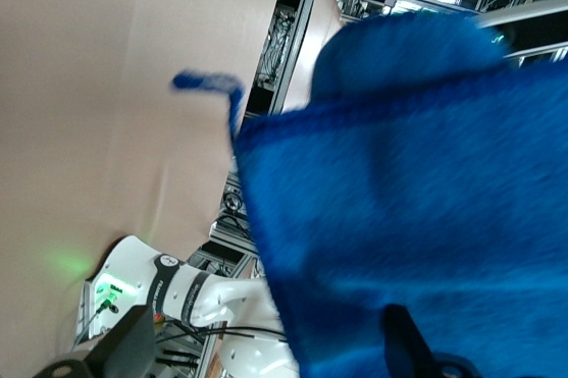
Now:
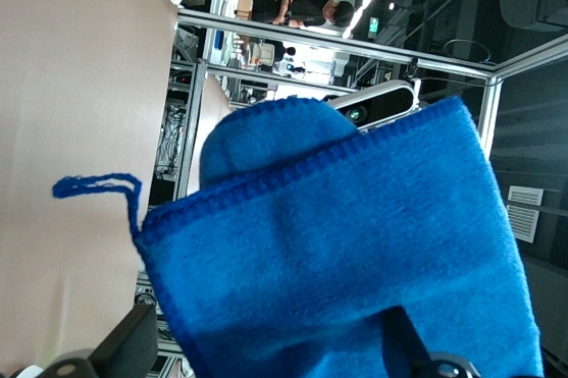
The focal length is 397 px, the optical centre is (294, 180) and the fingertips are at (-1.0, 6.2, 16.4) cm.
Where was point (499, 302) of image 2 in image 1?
out of view
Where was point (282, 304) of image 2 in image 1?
[366, 244]
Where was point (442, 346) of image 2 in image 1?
[552, 347]
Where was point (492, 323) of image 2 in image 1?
out of view
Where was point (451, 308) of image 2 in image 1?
out of view
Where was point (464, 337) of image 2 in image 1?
out of view
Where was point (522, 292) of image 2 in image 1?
out of view
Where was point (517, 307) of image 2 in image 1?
out of view
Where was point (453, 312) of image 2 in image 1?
out of view
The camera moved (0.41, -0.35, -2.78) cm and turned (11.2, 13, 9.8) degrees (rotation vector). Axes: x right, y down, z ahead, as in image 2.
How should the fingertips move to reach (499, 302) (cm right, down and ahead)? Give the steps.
Same point in image 1: out of view, so can't triangulate
Depth ≈ 14.6 cm
Right of the camera = (x − centre x) × depth ÷ focal length = (499 − 294) × 14.6 ÷ 397 = 7.5 cm
Down from the camera = (y − centre y) × depth ÷ focal length = (302 − 180) × 14.6 ÷ 397 = 4.5 cm
Offset = (right, down, depth) − fingertips = (7.5, 4.5, 14.6) − (-1.0, 6.2, 16.4) = (8.5, -1.7, -1.8) cm
Between the fingers? no
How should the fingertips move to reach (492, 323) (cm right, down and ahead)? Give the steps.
Same point in image 1: out of view, so can't triangulate
Depth ≈ 14.7 cm
Right of the camera = (x − centre x) × depth ÷ focal length = (492 − 294) × 14.7 ÷ 397 = 7.3 cm
Down from the camera = (y − centre y) × depth ÷ focal length = (323 − 180) × 14.7 ÷ 397 = 5.3 cm
Offset = (right, down, depth) − fingertips = (7.3, 5.3, 14.7) − (-1.0, 6.2, 16.4) = (8.3, -0.9, -1.7) cm
Between the fingers? no
